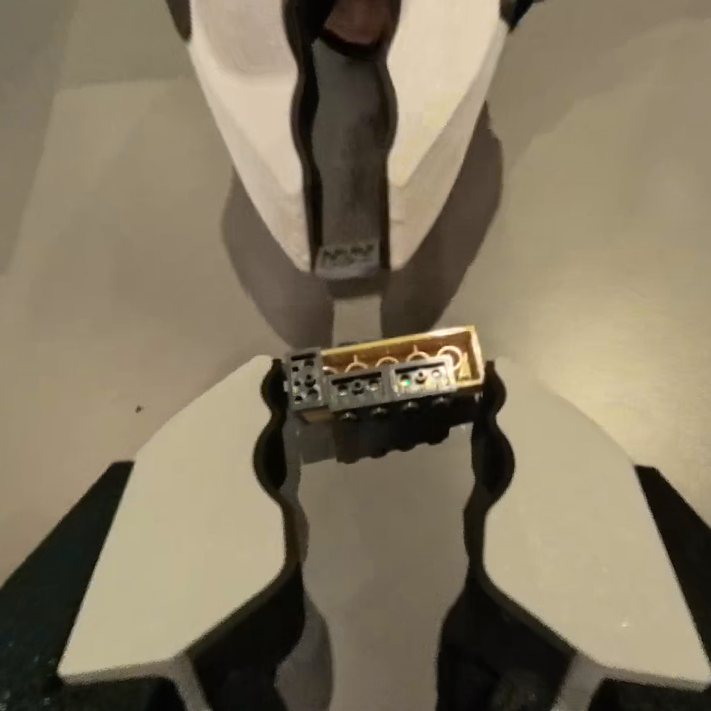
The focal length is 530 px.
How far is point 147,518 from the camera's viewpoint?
0.264ft

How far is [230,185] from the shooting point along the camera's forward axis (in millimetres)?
207

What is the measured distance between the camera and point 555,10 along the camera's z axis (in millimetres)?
201

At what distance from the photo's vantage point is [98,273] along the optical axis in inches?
8.09

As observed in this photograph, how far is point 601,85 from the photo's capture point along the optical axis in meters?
0.18

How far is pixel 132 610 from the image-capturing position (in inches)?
2.61

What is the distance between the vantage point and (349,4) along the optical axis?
16.9cm

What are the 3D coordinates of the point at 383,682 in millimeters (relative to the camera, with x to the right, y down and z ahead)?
(7, 82, 123)

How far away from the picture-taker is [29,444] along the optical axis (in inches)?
7.13

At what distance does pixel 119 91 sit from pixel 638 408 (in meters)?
0.25

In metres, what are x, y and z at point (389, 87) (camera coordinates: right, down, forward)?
(0.008, -0.057, 0.119)

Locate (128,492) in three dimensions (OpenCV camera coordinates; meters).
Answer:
(-0.036, 0.023, 0.085)

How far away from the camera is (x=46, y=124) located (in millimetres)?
251
